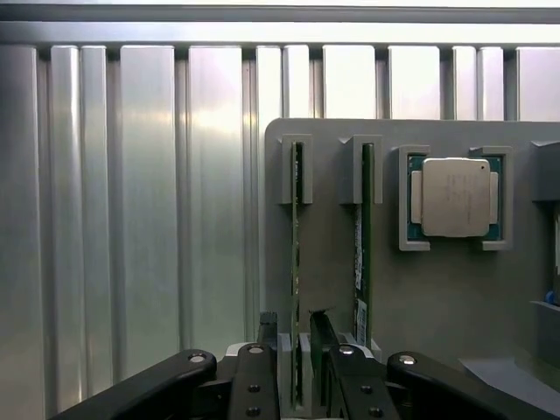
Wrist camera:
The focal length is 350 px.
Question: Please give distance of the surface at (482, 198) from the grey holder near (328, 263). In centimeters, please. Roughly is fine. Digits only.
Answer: 9

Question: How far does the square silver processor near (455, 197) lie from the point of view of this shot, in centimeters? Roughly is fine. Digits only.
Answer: 19

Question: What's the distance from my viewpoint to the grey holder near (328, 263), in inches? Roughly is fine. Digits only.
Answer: 8

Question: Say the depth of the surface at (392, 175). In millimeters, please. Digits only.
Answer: 197

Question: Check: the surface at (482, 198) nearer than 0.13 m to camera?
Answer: no

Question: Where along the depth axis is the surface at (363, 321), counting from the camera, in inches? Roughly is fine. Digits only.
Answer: 7

